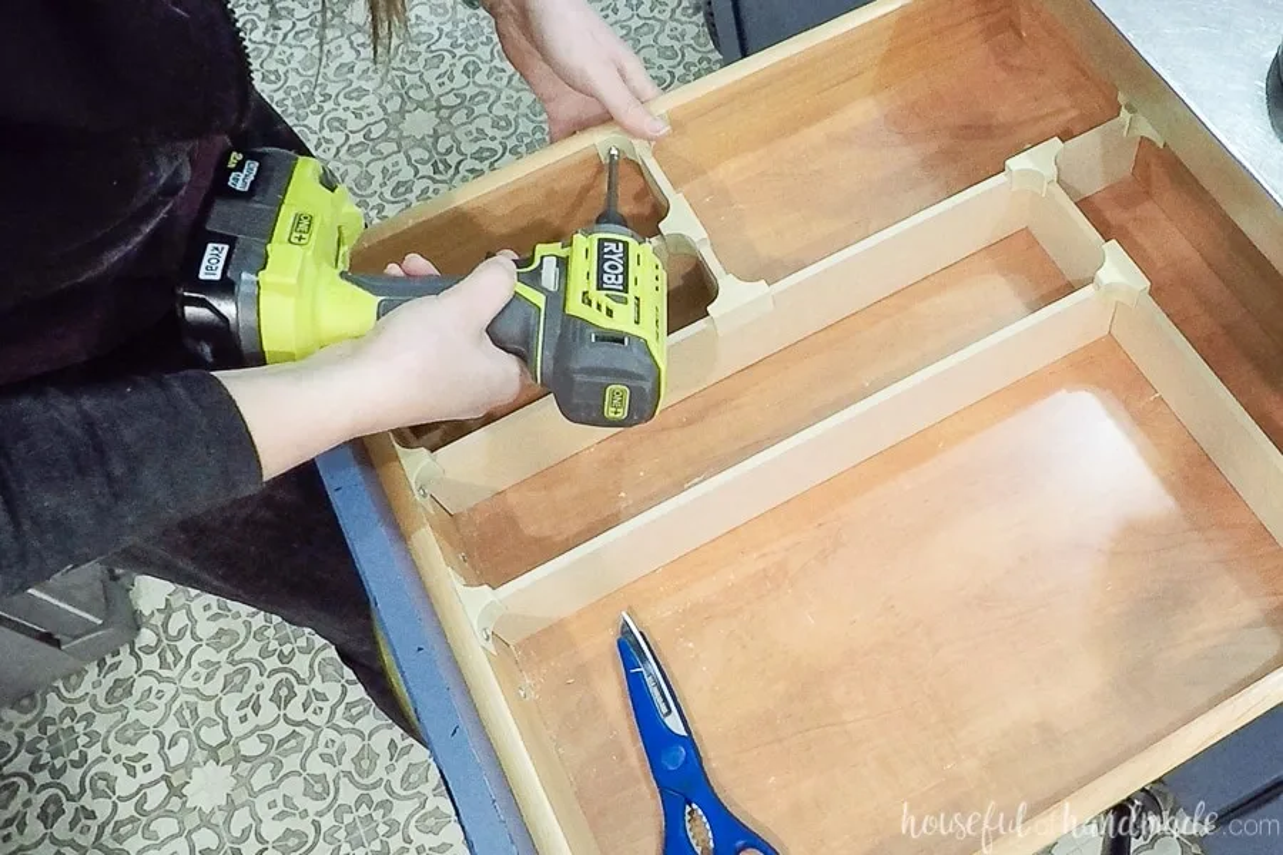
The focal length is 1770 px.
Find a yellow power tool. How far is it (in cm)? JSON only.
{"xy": [324, 302], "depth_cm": 83.0}
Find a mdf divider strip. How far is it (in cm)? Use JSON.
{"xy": [789, 304], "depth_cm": 91.9}
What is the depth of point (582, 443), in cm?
93.1
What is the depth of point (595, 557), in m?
0.864
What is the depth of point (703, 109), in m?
0.964
